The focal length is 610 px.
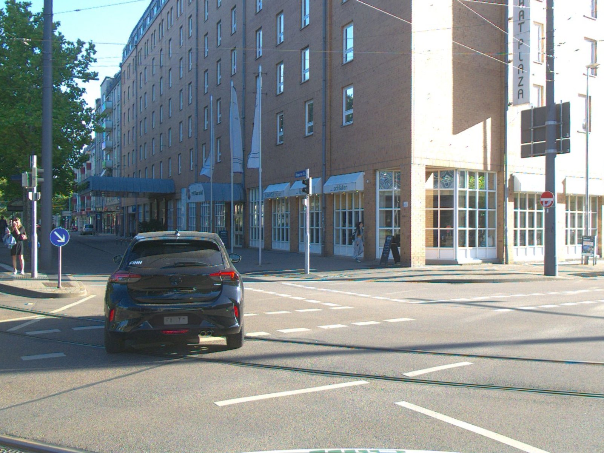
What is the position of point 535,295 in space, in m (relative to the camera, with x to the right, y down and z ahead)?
(5.73, 1.61, 14.75)

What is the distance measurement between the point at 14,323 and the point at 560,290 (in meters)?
13.0

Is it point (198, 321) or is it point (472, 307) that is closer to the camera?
point (198, 321)

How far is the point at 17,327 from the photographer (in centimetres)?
1050

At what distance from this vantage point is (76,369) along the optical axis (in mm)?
6752

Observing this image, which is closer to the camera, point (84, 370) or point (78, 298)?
point (84, 370)

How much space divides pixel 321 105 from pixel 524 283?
15.1 m

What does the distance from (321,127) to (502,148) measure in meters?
8.91

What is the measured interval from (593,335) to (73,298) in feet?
34.3

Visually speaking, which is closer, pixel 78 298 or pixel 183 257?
pixel 183 257

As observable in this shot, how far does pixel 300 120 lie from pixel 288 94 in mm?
2287

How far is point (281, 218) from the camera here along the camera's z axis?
35.5m

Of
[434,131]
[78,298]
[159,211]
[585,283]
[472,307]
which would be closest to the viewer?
[472,307]

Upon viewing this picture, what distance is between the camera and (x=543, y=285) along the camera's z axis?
17672 millimetres

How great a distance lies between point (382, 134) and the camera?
25.6m

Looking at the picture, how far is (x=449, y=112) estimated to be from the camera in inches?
979

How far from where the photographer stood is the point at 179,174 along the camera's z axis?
57127 mm

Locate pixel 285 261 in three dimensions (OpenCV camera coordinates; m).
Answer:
(-0.73, 1.52, 28.09)

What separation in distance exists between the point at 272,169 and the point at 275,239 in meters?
4.01

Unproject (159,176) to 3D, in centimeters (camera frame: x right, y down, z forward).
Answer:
(-1487, -499, 6422)

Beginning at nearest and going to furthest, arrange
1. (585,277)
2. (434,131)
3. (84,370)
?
(84,370) < (585,277) < (434,131)

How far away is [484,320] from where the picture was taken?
408 inches

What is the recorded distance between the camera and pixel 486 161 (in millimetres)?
26010
